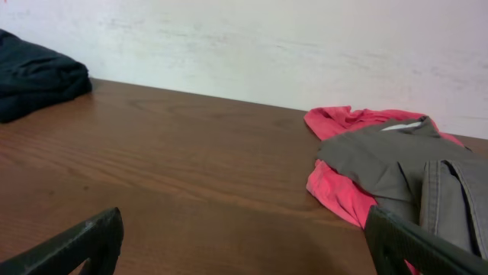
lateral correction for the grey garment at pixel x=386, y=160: right
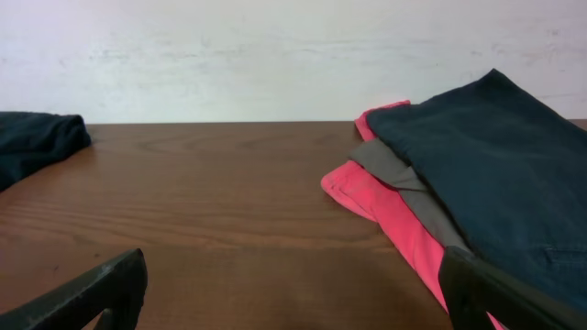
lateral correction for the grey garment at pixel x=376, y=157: right
